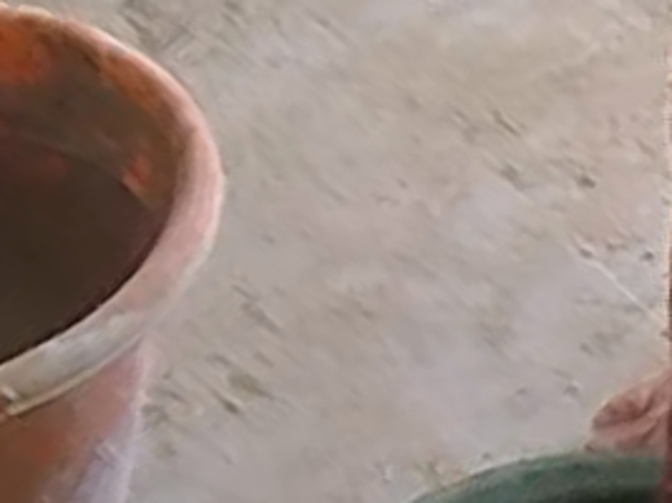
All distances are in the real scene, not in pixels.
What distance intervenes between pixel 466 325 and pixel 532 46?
229 mm

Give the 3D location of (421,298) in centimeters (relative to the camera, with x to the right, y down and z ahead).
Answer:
(4.0, 2.2, 73.2)

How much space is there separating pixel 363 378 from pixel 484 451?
0.238 ft

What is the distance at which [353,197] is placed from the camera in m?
0.82

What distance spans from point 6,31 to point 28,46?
0.039 ft

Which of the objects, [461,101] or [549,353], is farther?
[461,101]

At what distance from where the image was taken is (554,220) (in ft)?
2.59

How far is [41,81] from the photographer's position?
2.040ft

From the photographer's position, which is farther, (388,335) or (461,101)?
(461,101)

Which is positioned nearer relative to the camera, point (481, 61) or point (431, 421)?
point (431, 421)

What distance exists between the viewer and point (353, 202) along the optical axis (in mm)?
815

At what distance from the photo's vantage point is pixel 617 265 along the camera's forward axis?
0.74 meters

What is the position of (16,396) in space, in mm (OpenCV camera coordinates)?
(-99, 45, 483)

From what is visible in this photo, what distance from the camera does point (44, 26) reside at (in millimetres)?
617

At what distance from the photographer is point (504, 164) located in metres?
0.83

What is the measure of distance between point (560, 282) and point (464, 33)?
8.57 inches

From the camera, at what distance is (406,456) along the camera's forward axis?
2.144 feet

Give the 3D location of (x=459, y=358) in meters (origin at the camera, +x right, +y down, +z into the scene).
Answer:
(0.055, 0.048, 0.707)

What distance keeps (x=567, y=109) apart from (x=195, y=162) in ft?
1.08

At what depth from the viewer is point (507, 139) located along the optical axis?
837 millimetres
